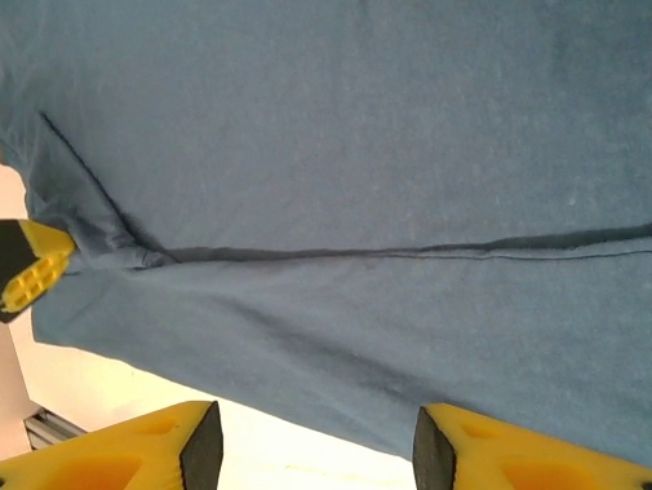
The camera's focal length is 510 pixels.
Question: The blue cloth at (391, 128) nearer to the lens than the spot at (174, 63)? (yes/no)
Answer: Yes

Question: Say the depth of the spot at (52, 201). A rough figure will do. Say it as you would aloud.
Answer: Forty-five centimetres

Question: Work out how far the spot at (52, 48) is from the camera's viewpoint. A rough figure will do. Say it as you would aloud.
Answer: Forty centimetres

